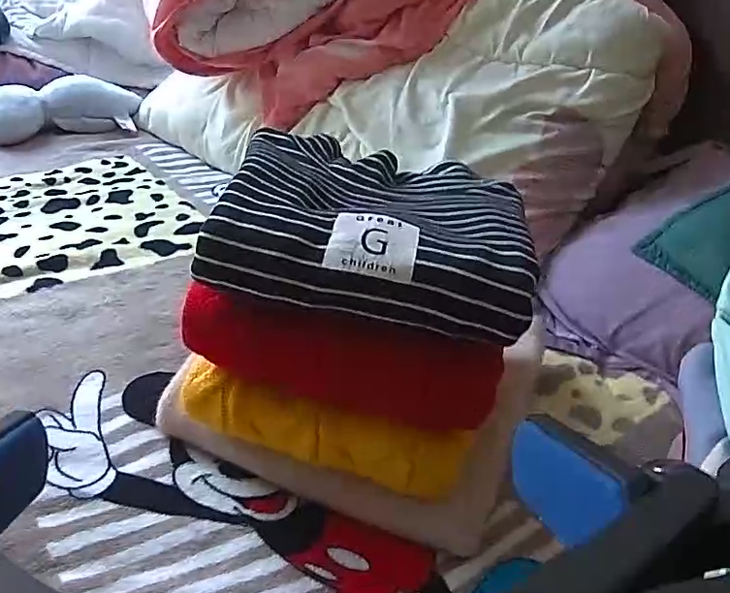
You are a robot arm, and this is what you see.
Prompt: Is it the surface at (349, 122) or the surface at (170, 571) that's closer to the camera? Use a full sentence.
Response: From the camera's viewpoint, the closer of the surface at (349, 122) and the surface at (170, 571) is the surface at (170, 571).

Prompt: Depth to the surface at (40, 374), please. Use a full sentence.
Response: The photo places the surface at (40, 374) at a depth of 52.8 cm.

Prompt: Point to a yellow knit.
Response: (328, 434)

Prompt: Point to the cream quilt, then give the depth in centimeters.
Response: (473, 76), 75.6 cm

